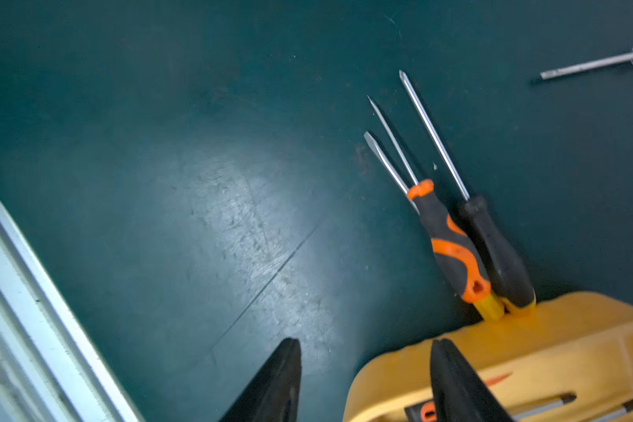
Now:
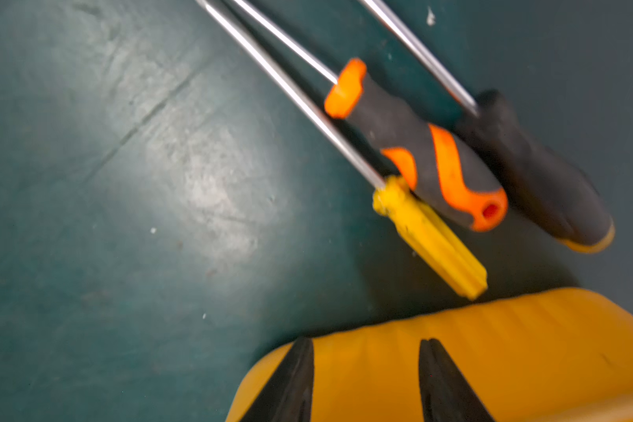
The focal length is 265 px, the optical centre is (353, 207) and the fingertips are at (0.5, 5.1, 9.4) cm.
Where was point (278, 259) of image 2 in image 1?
[369, 305]
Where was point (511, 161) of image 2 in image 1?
[485, 240]
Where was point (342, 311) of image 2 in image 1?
[408, 333]
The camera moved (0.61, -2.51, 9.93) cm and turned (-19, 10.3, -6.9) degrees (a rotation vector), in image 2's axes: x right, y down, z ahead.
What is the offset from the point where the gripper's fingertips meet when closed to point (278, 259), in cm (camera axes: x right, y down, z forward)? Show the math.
In image 1: (369, 305)
Lens distortion: small, but non-square pixels can throw off triangulation
Estimated depth ~ 13.3 cm
Right of the camera ~ -3.8 cm
Down from the camera ~ 2.4 cm
Offset = (right, down, depth) - fingertips = (-3.8, 2.4, 13.3) - (0.5, 5.1, 9.4) = (-4.3, -2.7, 3.9) cm
Between the fingers? no
